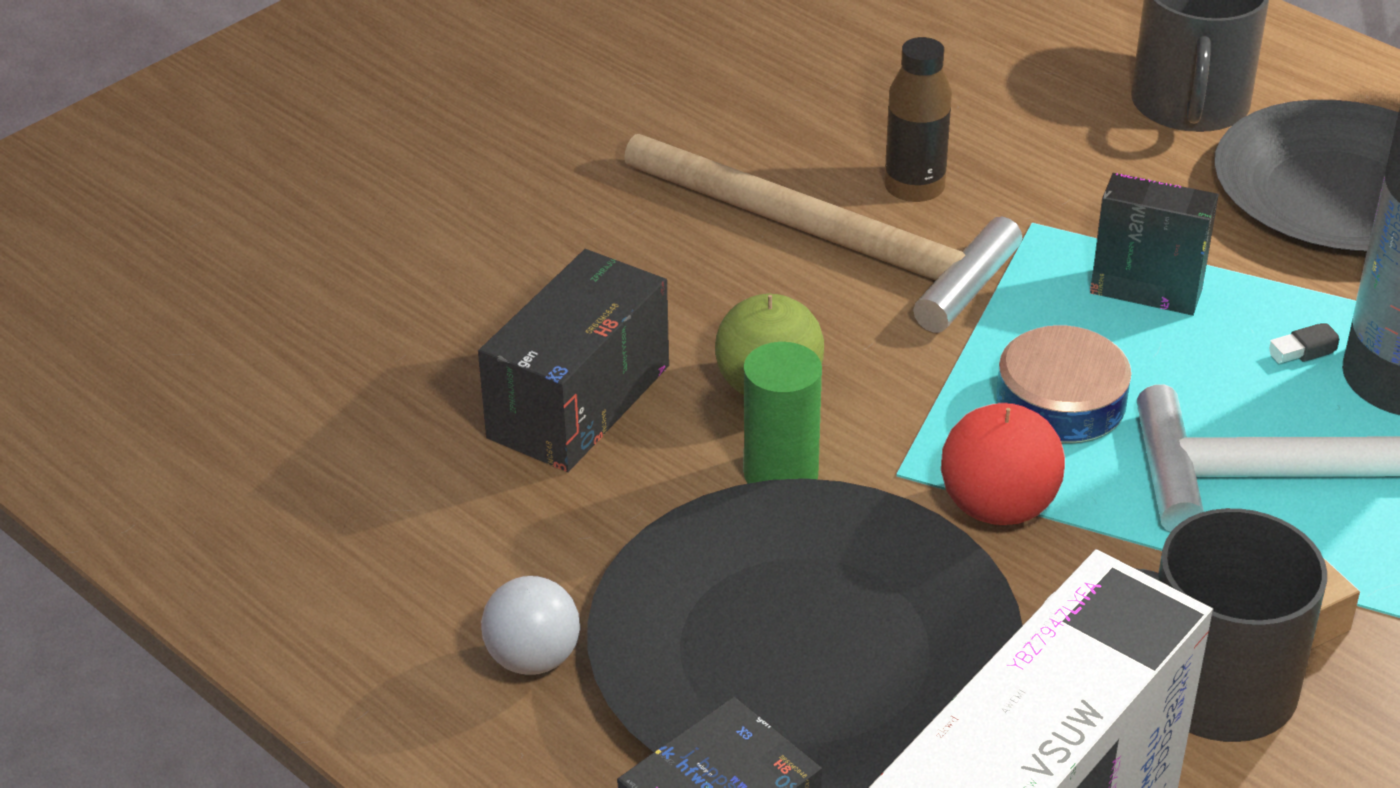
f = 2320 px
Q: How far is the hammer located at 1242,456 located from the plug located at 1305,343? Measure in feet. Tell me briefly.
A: Approximately 0.4 feet.
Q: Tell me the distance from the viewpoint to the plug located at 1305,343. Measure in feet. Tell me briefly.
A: Roughly 5.1 feet from the viewpoint.
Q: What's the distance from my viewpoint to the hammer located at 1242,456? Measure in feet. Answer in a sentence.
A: The hammer located at 1242,456 sits about 4.8 feet away.
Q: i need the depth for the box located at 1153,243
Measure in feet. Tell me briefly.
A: 5.1 feet or so.
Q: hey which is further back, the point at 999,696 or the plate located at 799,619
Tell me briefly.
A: Looks like the plate located at 799,619.
